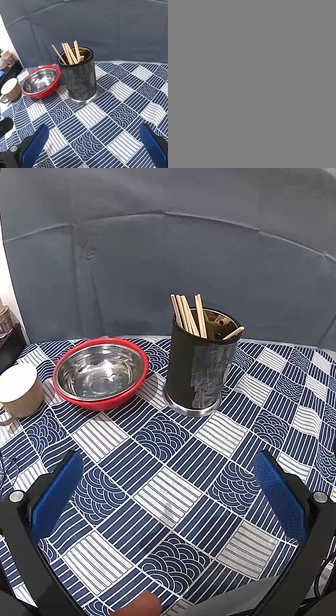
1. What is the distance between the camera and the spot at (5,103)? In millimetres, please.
430 millimetres
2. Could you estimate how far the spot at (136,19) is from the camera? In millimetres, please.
357 millimetres
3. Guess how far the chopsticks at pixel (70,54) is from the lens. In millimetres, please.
351 millimetres
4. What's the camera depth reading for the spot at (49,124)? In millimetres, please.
349 millimetres
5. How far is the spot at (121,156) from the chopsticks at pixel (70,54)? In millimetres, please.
336 millimetres
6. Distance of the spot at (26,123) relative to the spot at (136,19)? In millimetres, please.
577 millimetres
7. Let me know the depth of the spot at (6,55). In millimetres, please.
537 millimetres
